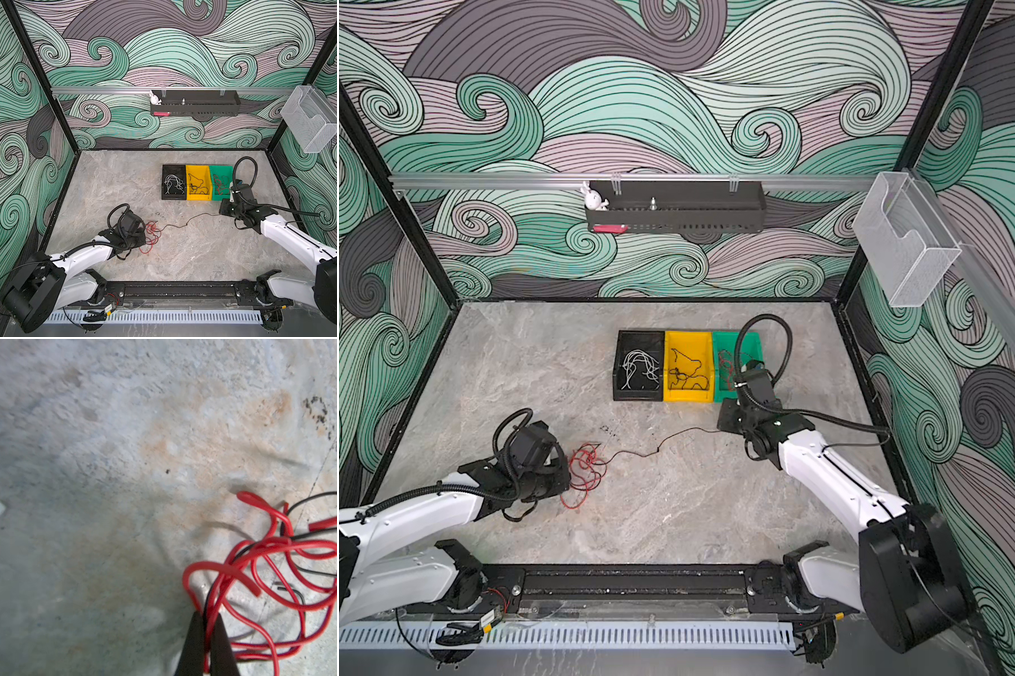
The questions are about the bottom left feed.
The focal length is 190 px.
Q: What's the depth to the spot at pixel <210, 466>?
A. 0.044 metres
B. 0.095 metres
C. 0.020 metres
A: B.
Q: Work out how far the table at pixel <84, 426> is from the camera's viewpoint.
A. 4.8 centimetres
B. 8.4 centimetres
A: B.
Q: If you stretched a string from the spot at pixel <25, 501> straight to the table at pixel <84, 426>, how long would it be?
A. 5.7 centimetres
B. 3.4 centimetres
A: B.
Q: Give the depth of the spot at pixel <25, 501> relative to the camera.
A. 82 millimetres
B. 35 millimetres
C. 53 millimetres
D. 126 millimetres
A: A.
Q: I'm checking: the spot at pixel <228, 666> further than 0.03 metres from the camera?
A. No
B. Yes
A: B.
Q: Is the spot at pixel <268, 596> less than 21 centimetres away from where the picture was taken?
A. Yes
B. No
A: A.
